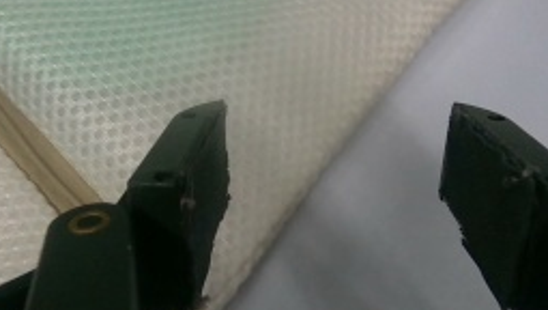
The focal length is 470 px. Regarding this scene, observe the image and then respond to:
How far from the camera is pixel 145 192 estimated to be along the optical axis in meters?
0.074

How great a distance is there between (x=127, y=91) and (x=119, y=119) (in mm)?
10

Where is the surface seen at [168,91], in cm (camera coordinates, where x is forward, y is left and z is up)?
(15.4, 3.5, 2.1)

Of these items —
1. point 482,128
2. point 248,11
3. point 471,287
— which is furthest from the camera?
point 248,11

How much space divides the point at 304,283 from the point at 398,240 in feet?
0.108

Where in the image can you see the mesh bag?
[157, 1]

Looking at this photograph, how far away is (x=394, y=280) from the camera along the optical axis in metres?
0.145

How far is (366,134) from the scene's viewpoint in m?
0.160

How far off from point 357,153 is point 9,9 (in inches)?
5.13

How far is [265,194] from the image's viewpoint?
0.482 ft

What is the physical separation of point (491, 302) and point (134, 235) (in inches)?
4.66

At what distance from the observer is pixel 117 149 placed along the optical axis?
14.6 cm

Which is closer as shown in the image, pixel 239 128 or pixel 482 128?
pixel 482 128

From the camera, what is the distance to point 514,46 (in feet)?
0.572

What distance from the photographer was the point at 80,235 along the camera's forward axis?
0.224 feet

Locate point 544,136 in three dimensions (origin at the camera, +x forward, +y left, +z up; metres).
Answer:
(0.162, -0.096, 0.006)

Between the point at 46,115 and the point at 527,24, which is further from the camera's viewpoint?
the point at 527,24

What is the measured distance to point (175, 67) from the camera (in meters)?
0.158
